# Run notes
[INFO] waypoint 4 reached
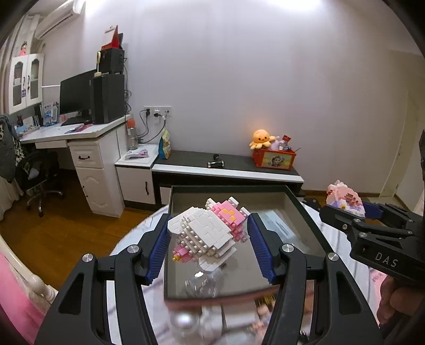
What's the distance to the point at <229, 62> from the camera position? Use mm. Approximately 1061 mm.
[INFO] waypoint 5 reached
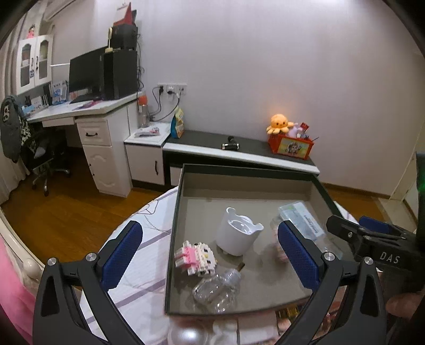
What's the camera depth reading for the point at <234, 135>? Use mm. Approximately 1360 mm.
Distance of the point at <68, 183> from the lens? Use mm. Approximately 1206 mm.
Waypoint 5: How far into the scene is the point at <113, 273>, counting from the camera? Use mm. Approximately 62 mm.
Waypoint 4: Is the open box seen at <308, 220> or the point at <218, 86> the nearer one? The open box seen at <308, 220>.
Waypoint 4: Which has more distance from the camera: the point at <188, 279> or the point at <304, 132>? The point at <304, 132>.
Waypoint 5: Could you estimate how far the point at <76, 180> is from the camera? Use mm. Approximately 1257 mm.
